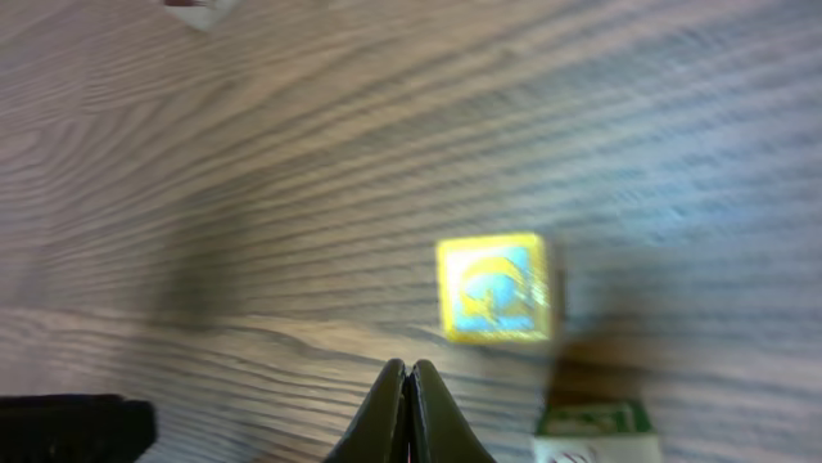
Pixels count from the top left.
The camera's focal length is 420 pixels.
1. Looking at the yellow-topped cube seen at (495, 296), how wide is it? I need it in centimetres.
3.0cm
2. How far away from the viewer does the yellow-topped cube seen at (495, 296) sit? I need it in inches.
4.5in
